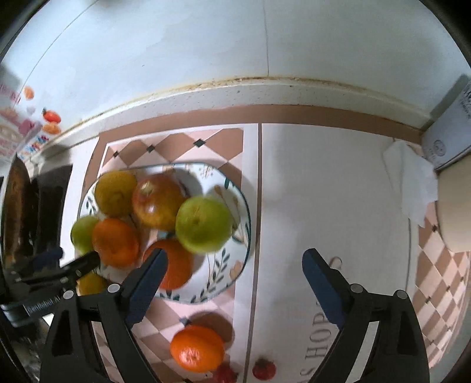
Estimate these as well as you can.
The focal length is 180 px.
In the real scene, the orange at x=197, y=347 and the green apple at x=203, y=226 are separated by 13.0 cm, point to point.
